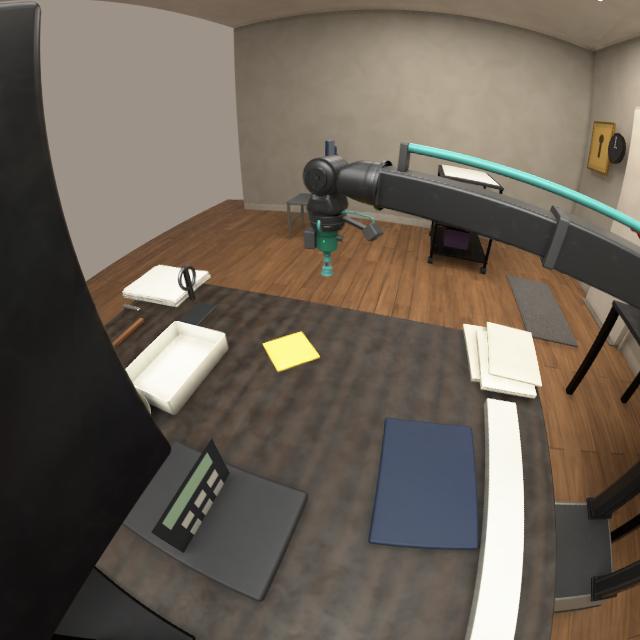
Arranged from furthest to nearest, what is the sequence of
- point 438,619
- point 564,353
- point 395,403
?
point 564,353 → point 395,403 → point 438,619

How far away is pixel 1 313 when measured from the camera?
0.460 ft

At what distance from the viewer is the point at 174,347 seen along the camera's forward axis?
84.6 cm

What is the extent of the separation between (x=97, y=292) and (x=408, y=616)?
3431 mm

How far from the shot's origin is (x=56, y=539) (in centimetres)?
17.5

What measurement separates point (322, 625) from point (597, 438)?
1.903 meters

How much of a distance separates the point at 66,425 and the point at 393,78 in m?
4.177

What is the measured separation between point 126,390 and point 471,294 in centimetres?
272.0

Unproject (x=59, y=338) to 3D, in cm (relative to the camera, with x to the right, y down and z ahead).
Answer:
(-21.6, 1.5, 19.6)

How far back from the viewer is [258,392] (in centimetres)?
72.3

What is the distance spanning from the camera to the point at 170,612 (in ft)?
1.011

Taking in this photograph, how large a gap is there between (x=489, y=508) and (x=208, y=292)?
1073 mm

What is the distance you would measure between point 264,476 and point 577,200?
0.696 meters

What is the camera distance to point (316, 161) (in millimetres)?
459

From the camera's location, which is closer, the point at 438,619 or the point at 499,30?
the point at 438,619

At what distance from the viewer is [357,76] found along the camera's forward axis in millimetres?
3012

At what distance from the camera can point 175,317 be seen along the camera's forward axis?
3.197ft

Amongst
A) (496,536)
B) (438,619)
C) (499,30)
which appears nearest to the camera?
(438,619)

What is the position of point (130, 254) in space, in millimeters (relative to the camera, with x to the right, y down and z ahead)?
(-2378, -822, 3374)

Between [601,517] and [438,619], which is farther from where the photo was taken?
[601,517]

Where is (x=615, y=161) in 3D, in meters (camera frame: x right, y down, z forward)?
(2.845, -1.526, 1.761)

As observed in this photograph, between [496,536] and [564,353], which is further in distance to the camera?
[564,353]

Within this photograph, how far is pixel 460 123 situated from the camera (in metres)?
2.968
